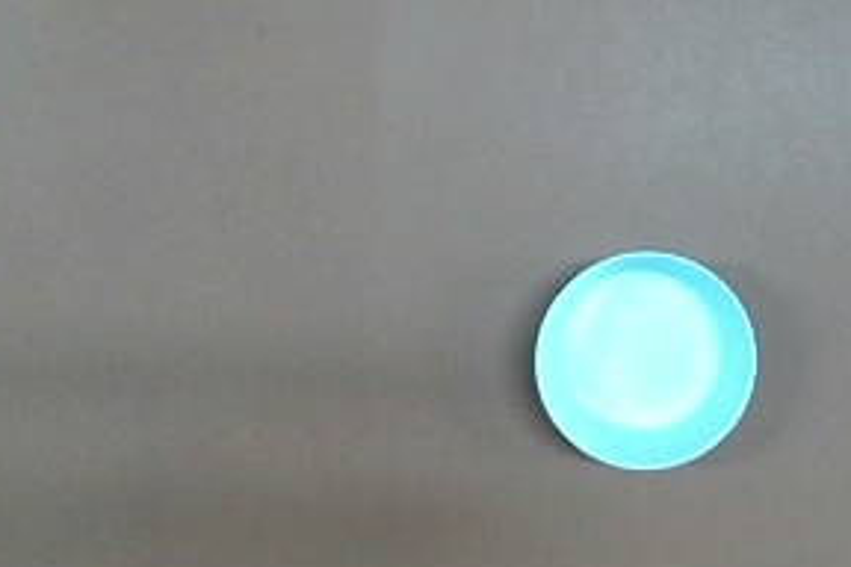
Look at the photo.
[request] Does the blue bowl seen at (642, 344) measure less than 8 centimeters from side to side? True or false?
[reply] false
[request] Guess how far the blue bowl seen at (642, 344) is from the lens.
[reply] 0.660 meters
